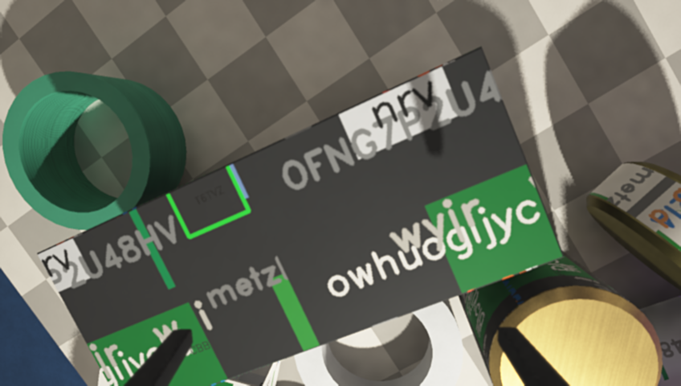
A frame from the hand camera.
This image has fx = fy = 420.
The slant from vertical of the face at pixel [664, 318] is 17 deg.
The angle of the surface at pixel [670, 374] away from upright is 85 deg.
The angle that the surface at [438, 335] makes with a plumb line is 90 deg.
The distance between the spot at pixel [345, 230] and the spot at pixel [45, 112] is 9 in.
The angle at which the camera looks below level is 78 deg.
